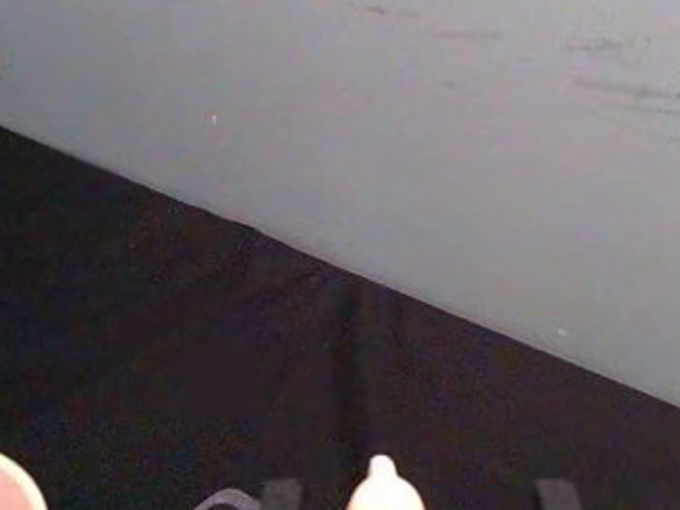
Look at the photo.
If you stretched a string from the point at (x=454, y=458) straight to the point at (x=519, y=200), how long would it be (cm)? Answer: 14.7 centimeters
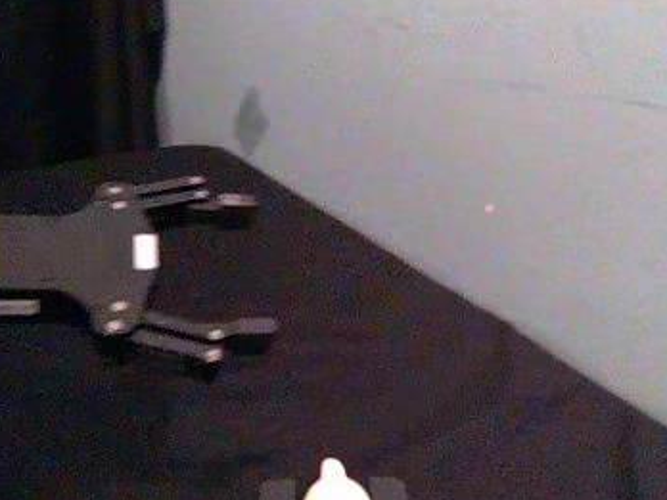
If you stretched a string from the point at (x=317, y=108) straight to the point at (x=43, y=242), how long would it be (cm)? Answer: 40.3 centimeters
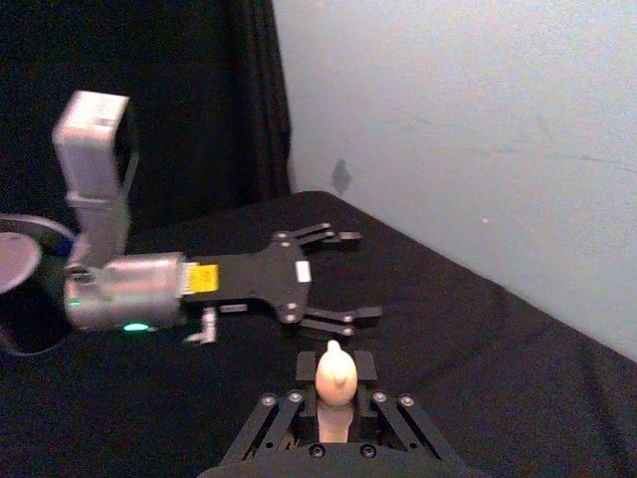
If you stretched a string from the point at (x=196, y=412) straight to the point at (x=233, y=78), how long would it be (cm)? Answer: 70.0 centimeters
